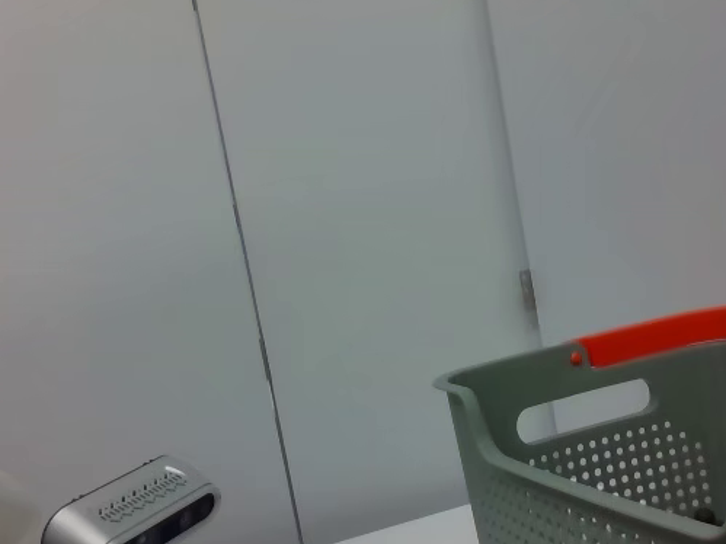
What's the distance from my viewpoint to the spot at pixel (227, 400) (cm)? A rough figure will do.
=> 95 centimeters
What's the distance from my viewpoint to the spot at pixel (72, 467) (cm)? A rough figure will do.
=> 93 centimeters
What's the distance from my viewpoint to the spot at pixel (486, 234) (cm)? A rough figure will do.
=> 98 centimeters
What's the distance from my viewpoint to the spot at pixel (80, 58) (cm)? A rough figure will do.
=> 92 centimeters
